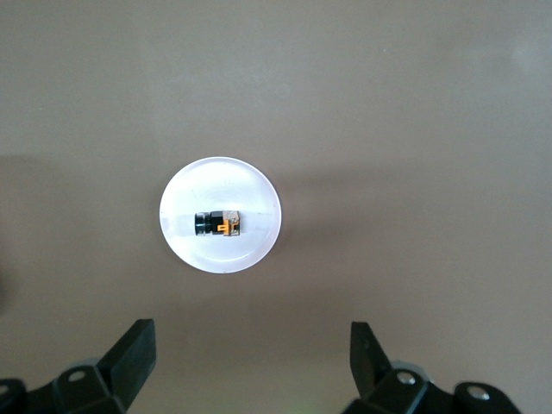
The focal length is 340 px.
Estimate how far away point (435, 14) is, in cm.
47.4
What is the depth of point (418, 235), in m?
0.553
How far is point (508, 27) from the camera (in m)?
0.484
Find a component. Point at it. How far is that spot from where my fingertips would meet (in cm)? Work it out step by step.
Where the fingertips would meet: pixel (256, 330), depth: about 16.4 cm
Component: pixel (216, 222), depth: about 49.6 cm
Ahead = object depth - fingertip depth = 49.6 - 16.4 = 33.2 cm
Right of the fingertips: about -8.1 cm
Down from the fingertips: about -4.0 cm
Total distance = sqrt(ahead^2 + right^2 + down^2) = sqrt(33.2^2 + (-8.1)^2 + (-4.0)^2) = 34.4 cm
